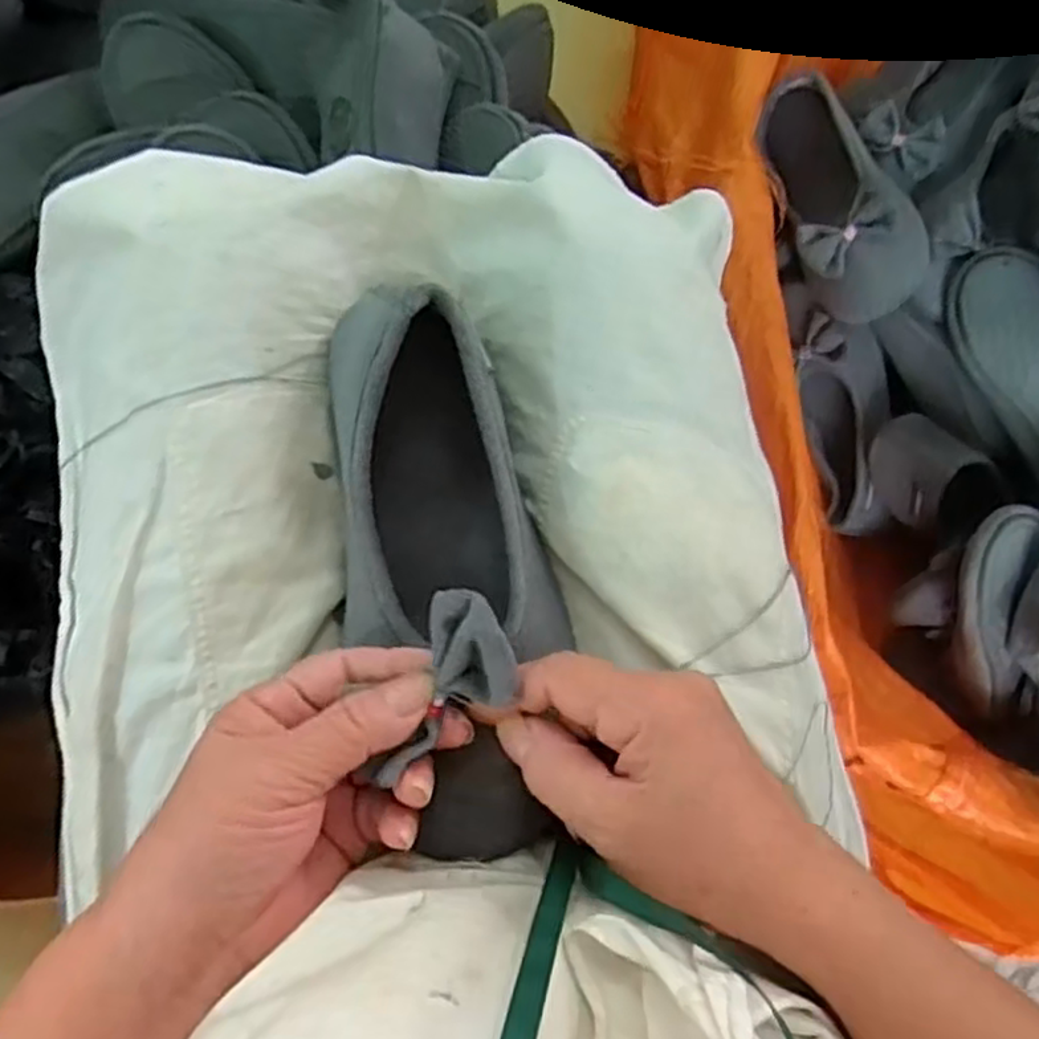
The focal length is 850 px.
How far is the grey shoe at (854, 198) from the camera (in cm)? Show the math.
Edges: (793, 76), (889, 313)
True size parallel to the image plane ~ 21.6 cm
Size in pixels = sqrt((889 - 793)**2 + (313 - 76)**2) = 256 px
Depth = focal length * true size / size in pixels = 850 * 21.6 / 256 = 71.7 cm
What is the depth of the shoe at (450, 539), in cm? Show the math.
Edges: (384, 287), (501, 855)
True size parallel to the image plane ~ 23.4 cm
Size in pixels = sqrt((501 - 384)**2 + (855 - 287)**2) = 580 px
Depth = focal length * true size / size in pixels = 850 * 23.4 / 580 = 34.3 cm
